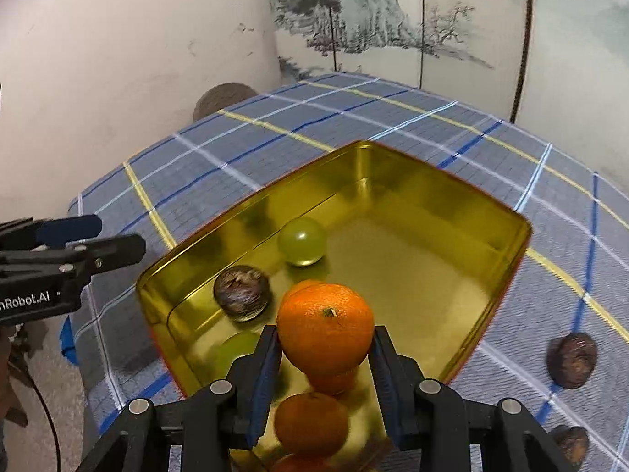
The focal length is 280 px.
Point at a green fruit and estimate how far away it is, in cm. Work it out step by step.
Pixel: (301, 240)
Opposite edges: (281, 252), (325, 230)
Size in the image = √((325 − 281)² + (252 − 230)²) = 49 px
Physical size ≈ 3.6 cm
Distance from the camera = focal length × physical size / size in the image = 280 × 3.6 / 49 = 20.6 cm
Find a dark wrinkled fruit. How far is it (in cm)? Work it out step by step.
Pixel: (243, 294)
Opposite edges: (225, 269), (260, 312)
Size in the image = √((260 − 225)² + (312 − 269)²) = 55 px
Physical size ≈ 3.8 cm
Distance from the camera = focal length × physical size / size in the image = 280 × 3.8 / 55 = 19.3 cm
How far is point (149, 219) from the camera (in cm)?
28.2
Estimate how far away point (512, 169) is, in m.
0.296
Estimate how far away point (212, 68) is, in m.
1.275
